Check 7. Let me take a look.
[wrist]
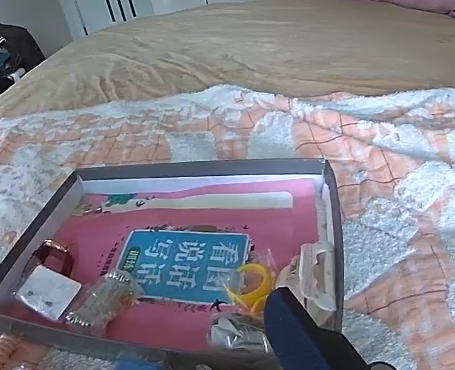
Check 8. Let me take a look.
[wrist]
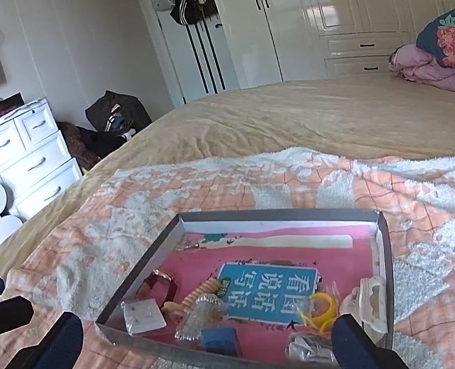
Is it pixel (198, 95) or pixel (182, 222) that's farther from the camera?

pixel (198, 95)

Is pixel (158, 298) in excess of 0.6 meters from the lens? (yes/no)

no

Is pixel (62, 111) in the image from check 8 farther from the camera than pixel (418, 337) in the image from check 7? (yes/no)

yes

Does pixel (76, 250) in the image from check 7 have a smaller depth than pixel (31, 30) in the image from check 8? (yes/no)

yes

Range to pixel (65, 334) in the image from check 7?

0.256 meters

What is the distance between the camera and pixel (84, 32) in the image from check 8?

2.203 meters

